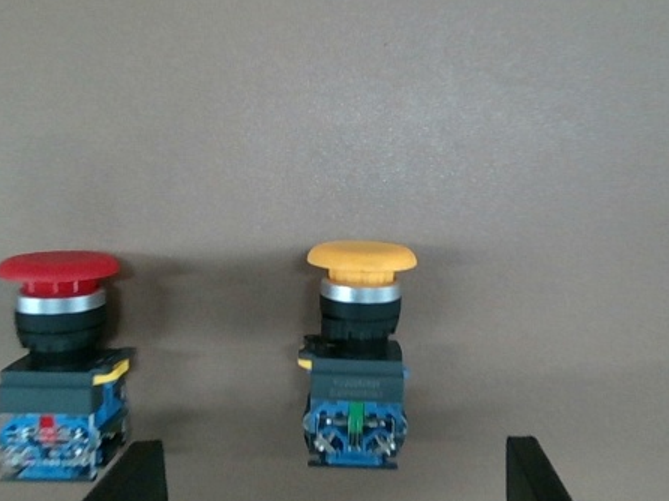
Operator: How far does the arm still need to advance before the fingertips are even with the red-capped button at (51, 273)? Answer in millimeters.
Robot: The red-capped button at (51, 273): 37 millimeters.
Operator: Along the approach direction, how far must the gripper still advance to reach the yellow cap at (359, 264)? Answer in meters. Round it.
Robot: 0.04 meters along the approach axis.
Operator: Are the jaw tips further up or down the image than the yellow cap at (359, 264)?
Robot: The jaw tips are further down in the image.
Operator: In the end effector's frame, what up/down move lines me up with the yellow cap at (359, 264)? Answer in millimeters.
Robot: Shift 45 millimeters up.
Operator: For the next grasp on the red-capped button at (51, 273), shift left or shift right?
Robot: Left.
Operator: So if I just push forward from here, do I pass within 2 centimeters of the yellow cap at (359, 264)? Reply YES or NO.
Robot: NO.
